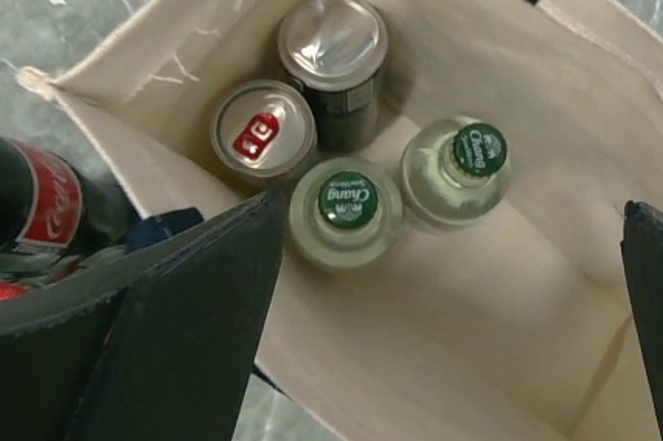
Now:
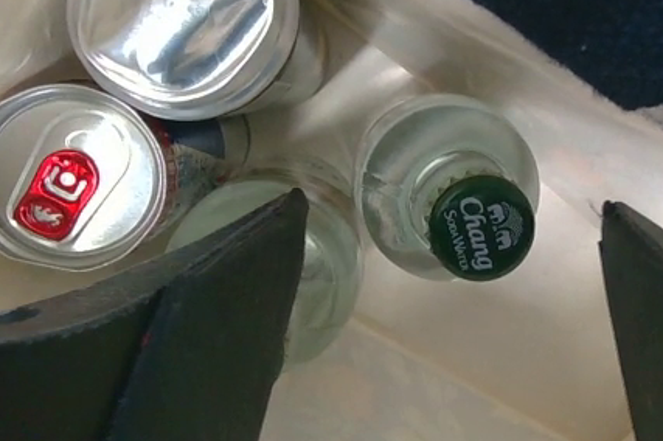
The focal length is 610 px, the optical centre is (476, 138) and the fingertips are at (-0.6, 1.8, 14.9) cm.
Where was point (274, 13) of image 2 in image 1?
[377, 41]
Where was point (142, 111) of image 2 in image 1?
[307, 86]
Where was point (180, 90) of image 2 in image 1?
[329, 72]
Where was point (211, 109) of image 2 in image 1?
[343, 84]
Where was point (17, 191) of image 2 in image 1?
[237, 132]
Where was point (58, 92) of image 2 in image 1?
[265, 82]
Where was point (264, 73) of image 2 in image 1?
[369, 71]
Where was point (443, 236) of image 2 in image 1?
[460, 148]
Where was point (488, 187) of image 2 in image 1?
[483, 127]
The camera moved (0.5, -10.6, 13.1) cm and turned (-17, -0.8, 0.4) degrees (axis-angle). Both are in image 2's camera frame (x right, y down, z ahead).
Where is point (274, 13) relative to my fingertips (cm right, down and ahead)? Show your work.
Match in image 1: (377, 41)
Lens distortion: small
Without the rotation = (377, 41) rotated by (17, 0.8, -0.4) degrees = (375, -159)
Shift in y = -159 - 13 = -172 px
Pixels from centre = -159 - 138 = -297 px
Depth = (focal length * move down - pixels from centre * move ahead) / shift = (610 * (-10.6) - (-297) * 13.1) / (-172) = (-6466 - (-3890.7)) / (-172) = -2575.3 / (-172) = 15.0 cm
Right of the camera = (x - centre x) * depth / focal length = (274 - 476) * 15.0 / 610 = -5.0 cm
Down from the camera = (y - centre y) * depth / focal length = (13 - 138) * 15.0 / 610 = -3.1 cm
Offset = (right, down, depth) - fingertips = (-5.0, -3.1, 15.0) - (-0.6, 1.8, 14.9) = (-4.4, -4.9, 0.1) cm
Between the fingers? no
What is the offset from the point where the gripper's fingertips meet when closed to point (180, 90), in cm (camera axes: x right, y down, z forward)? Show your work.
Match in image 1: (329, 72)
Lens distortion: small
Without the rotation = (329, 72) rotated by (17, 0.8, -0.4) degrees = (325, -121)
Shift in y = -121 - 90 = -211 px
Pixels from centre = -121 - 138 = -259 px
Depth = (focal length * move down - pixels from centre * move ahead) / shift = (610 * (-10.6) - (-259) * 13.1) / (-211) = (-6466 - (-3392.9)) / (-211) = -3073.1 / (-211) = 14.6 cm
Right of the camera = (x - centre x) * depth / focal length = (180 - 476) * 14.6 / 610 = -7.1 cm
Down from the camera = (y - centre y) * depth / focal length = (90 - 138) * 14.6 / 610 = -1.1 cm
Offset = (right, down, depth) - fingertips = (-7.1, -1.1, 14.6) - (-0.6, 1.8, 14.9) = (-6.5, -2.9, -0.3) cm
Between the fingers? no
